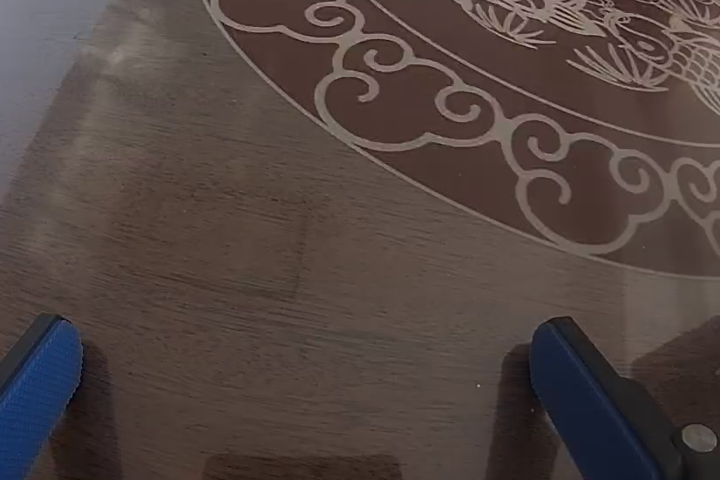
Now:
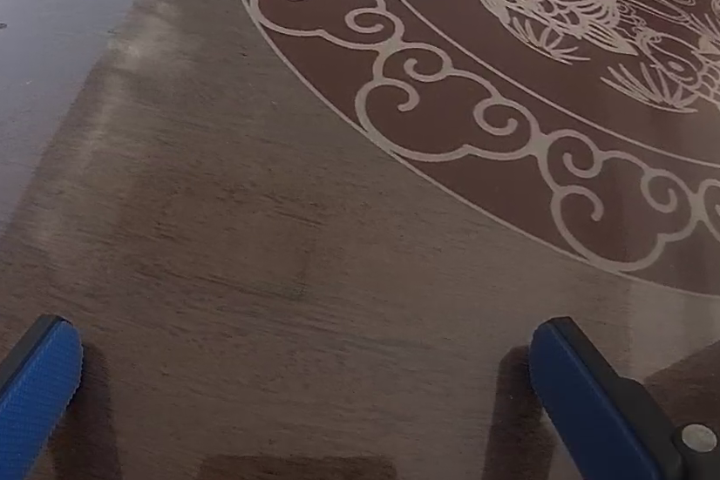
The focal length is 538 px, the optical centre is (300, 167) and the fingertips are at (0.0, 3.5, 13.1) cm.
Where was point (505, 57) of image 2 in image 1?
[467, 44]
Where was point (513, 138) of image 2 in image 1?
[476, 124]
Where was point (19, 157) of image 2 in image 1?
out of view
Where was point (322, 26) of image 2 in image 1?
[282, 22]
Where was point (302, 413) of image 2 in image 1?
[266, 408]
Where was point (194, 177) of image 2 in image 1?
[154, 177]
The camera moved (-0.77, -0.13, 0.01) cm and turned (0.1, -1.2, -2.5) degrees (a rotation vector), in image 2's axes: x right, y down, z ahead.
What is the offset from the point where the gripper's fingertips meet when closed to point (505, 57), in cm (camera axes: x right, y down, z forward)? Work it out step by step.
In image 1: (467, 44)
Lens distortion: too large to triangulate
Depth by eye ~ 17.0 cm
Right of the camera ~ 6.9 cm
Down from the camera ~ -3.7 cm
From the fingertips = (right, down, depth) - fingertips = (6.9, -3.7, 17.0) - (0.0, 3.5, 13.1) = (6.9, -7.2, 3.9) cm
Would closing now pinch that exact spot? no
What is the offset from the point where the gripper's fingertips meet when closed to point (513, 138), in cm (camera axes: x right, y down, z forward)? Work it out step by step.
In image 1: (476, 124)
Lens distortion: too large to triangulate
Depth by eye ~ 15.0 cm
Right of the camera ~ 6.3 cm
Down from the camera ~ -0.9 cm
From the fingertips = (right, down, depth) - fingertips = (6.3, -0.9, 15.0) - (0.0, 3.5, 13.1) = (6.3, -4.4, 1.9) cm
Would closing now pinch that exact spot? no
